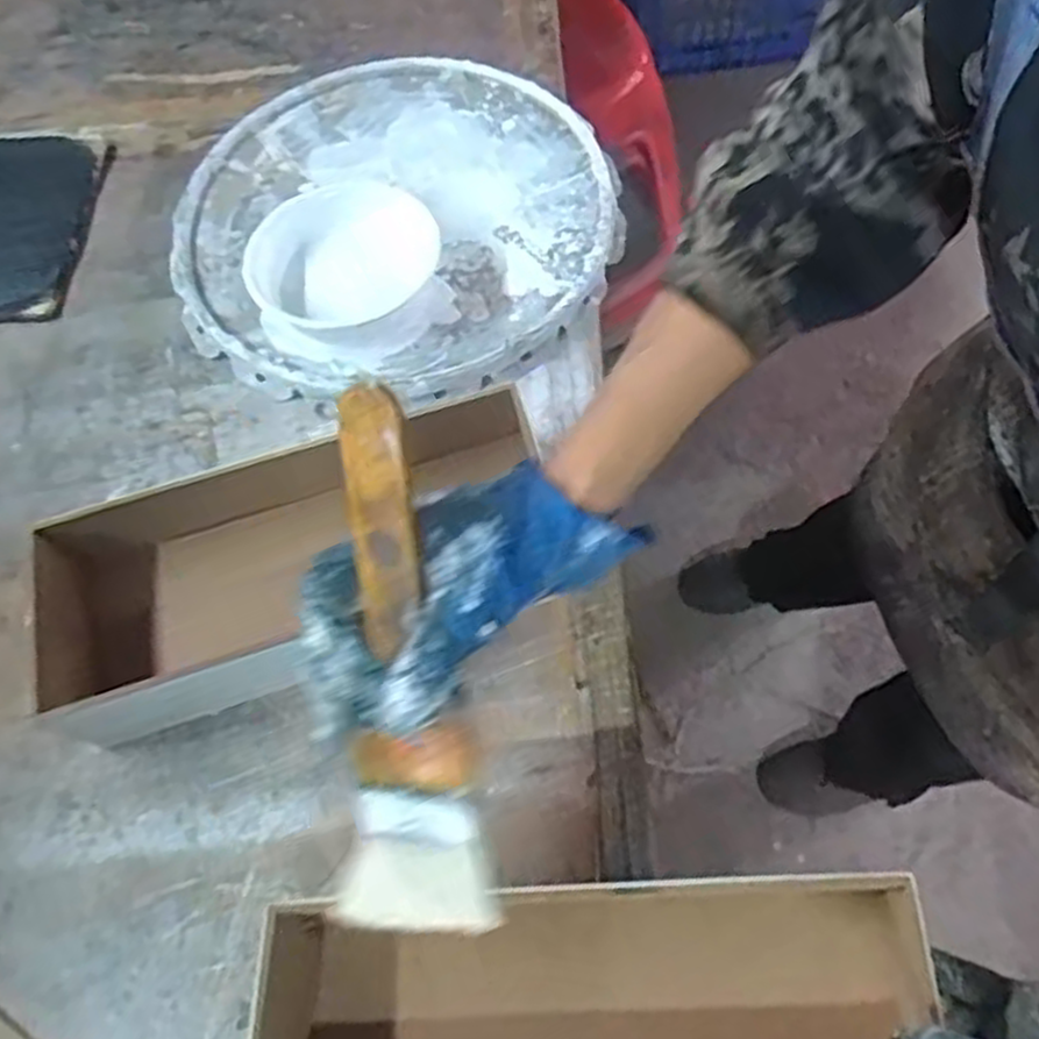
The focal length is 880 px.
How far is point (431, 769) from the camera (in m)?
0.317
